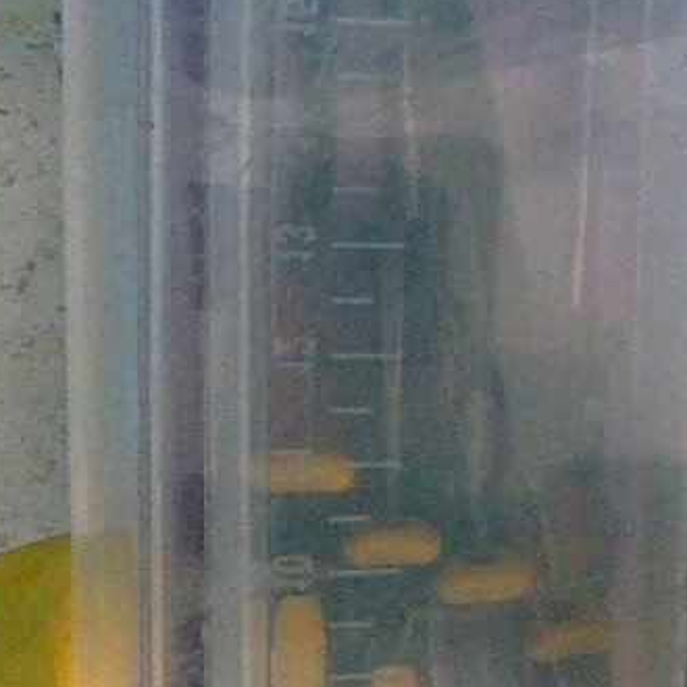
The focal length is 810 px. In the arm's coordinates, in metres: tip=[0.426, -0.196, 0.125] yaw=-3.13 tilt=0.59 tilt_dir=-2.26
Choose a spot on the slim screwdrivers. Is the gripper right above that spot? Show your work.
Slim screwdrivers: pixel (396, 544)
Going straight down, the gripper lands at: (448, 583)
Offset right in the picture ≈ -0.006 m
Offset up in the picture ≈ 0.005 m
Picture right, in the arm's axes = (cos(yaw), sin(yaw)) = (cos(-3.13), sin(-3.13)) = (-1.000, -0.012)
Picture up, in the arm's axes = (-sin(yaw), cos(yaw)) = (0.012, -1.000)
Move = offset right × picture right + offset up × picture up = -0.006 × (-1.000, -0.012) + 0.005 × (0.012, -1.000) = (0.006, -0.005) m
Goal = tip + move = (0.426, -0.196) + (0.006, -0.005) = (0.432, -0.201) m
Length of the move = √(0.006² + (-0.005)²) = 0.008 m
Lined up (within 0.02 m)? 0.008 < 0.02, so yes
